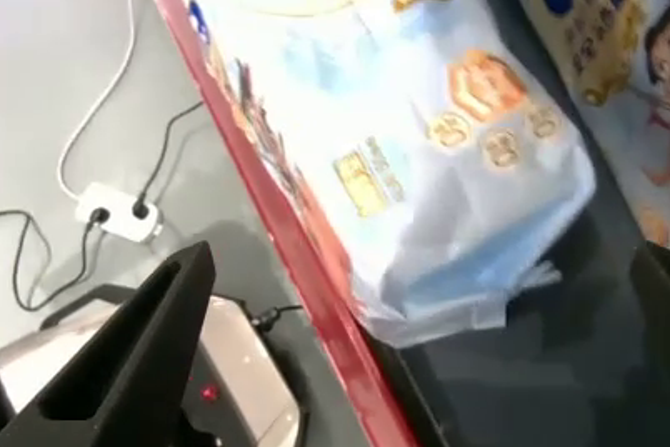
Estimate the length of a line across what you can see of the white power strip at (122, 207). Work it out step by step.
True size ~ 9.3 cm
Edges: (113, 232), (128, 193)
Size in the image = sqrt((128 - 113)**2 + (232 - 193)**2) = 42 px
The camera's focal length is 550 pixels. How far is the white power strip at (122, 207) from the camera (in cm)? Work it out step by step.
Depth = focal length * true size / size in the image = 550 * 9.3 / 42 = 121.8 cm
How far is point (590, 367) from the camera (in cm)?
23.0
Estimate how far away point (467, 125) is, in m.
0.138
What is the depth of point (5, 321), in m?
1.205
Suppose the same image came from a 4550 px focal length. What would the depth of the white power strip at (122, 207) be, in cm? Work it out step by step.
Depth = focal length * true size / size in the image = 4550 * 9.3 / 42 = 1007.5 cm
